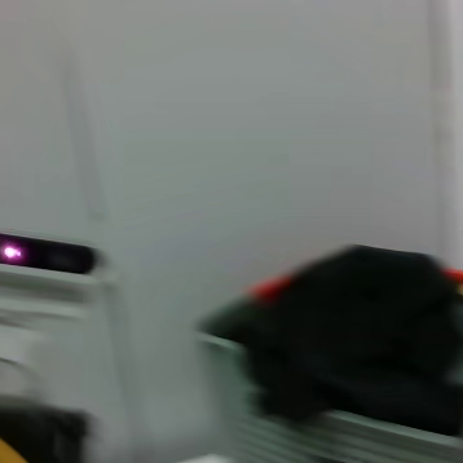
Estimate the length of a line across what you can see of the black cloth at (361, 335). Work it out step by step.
True size ≈ 18.6 cm
Endpoints: (247, 325), (458, 345)
Size in pixels = √((458 - 247)² + (345 - 325)²) = 212 px
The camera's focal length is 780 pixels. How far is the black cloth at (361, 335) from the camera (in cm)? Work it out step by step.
Depth = focal length × true size / size in pixels = 780 × 18.6 / 212 = 68.4 cm
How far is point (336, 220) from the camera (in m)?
0.92
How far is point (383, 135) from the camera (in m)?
0.91
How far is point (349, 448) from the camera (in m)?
0.62
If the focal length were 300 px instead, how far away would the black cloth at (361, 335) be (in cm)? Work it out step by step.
Depth = focal length × true size / size in pixels = 300 × 18.6 / 212 = 26.3 cm
